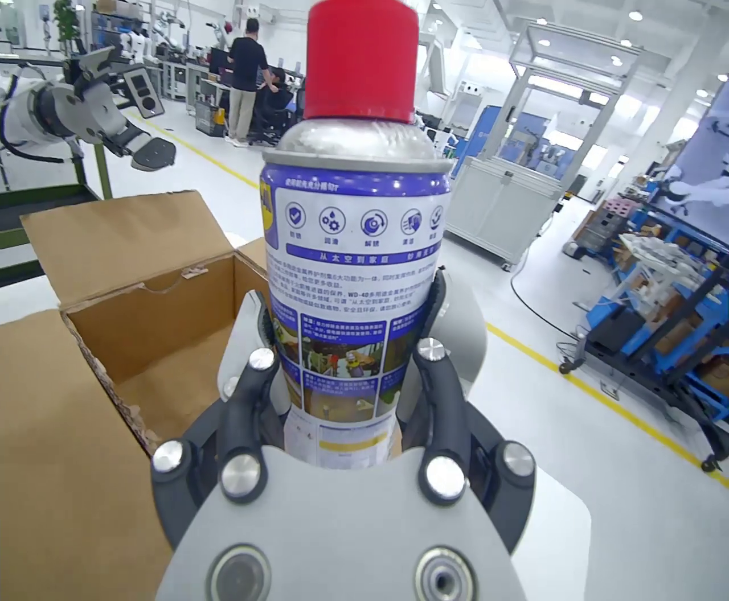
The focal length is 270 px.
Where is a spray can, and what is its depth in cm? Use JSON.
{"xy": [355, 188], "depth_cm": 6.5}
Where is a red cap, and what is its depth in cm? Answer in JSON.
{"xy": [363, 44], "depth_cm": 6.4}
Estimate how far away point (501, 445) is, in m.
0.07
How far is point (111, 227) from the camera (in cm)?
34.0
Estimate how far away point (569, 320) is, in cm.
226.4
